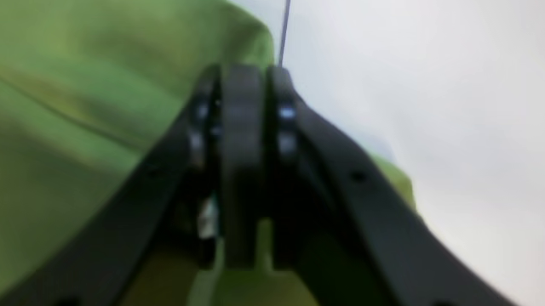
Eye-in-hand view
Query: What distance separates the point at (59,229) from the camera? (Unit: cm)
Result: 16.0 cm
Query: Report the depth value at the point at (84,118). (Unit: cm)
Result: 16.0 cm
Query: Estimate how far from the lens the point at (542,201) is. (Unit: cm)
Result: 16.3 cm
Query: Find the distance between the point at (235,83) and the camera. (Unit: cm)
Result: 10.0 cm
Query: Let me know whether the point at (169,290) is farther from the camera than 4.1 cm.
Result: yes
